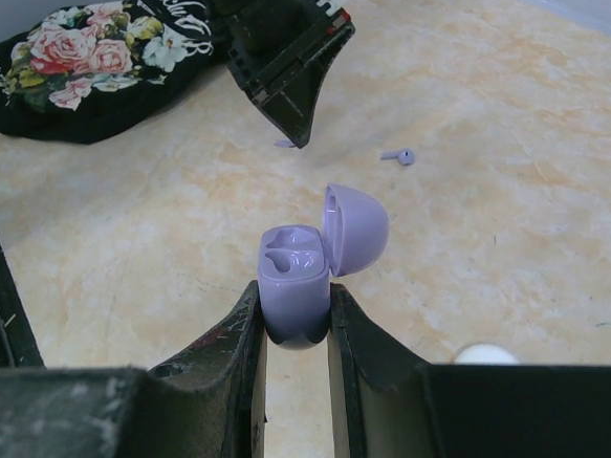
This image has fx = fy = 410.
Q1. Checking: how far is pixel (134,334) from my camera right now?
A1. roughly 0.342 m

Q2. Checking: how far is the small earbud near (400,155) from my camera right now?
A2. roughly 0.411 m

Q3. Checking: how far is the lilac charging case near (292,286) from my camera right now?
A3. roughly 0.109 m

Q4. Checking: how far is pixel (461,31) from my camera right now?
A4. roughly 0.535 m

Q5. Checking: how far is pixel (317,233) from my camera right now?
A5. roughly 0.127 m

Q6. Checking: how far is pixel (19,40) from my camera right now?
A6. roughly 0.547 m

